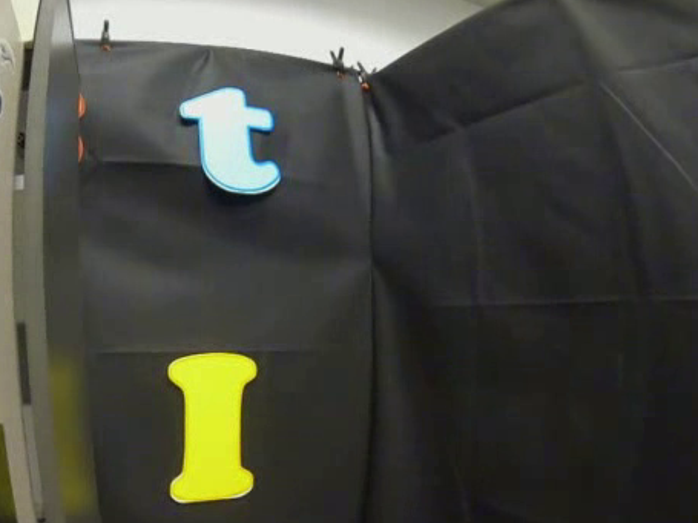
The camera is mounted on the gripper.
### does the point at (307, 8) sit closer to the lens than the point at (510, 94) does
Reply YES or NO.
NO

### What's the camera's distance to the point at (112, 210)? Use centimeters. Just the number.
82.7

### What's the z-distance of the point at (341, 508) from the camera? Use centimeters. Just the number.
93.2

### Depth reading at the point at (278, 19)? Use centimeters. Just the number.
117.0

